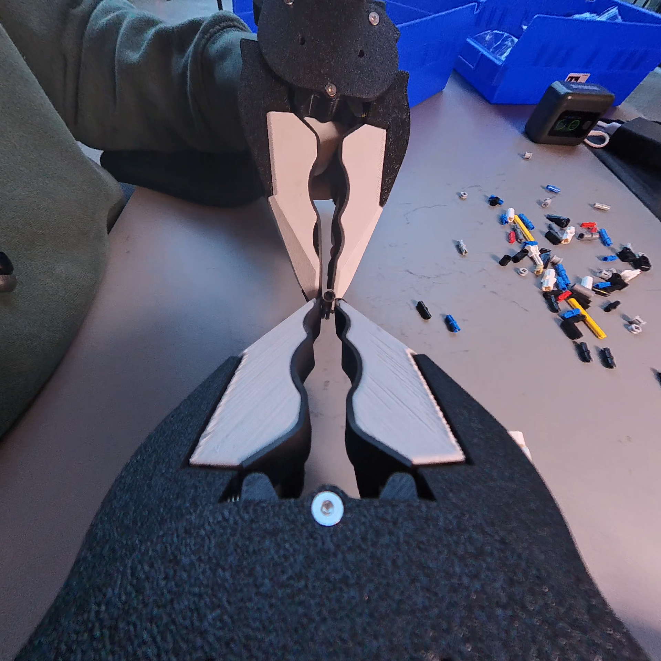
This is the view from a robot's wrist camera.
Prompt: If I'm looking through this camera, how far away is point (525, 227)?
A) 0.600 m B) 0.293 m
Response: B

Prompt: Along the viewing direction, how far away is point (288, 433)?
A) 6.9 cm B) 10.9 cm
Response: A

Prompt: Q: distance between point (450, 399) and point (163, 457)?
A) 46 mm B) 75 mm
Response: B

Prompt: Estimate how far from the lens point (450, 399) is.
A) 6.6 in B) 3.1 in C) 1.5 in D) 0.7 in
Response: B

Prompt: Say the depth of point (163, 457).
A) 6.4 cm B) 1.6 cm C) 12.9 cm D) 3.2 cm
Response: A

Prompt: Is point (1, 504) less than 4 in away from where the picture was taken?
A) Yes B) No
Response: B

